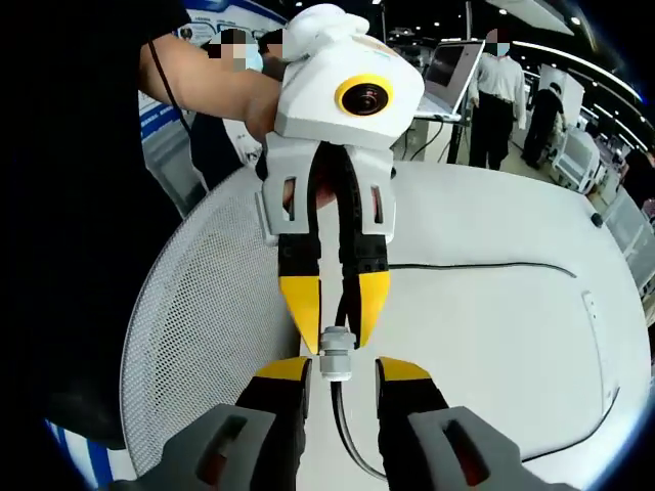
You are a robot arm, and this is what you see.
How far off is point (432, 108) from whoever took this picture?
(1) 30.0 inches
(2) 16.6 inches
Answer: 2
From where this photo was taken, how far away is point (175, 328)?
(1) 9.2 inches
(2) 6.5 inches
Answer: 2
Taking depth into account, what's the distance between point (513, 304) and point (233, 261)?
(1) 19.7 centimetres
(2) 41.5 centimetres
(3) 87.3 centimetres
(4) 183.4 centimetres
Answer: 2
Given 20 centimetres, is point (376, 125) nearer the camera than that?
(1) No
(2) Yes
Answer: 2
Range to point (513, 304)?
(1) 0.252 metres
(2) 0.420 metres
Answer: 1
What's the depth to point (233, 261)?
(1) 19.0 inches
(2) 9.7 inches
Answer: 2
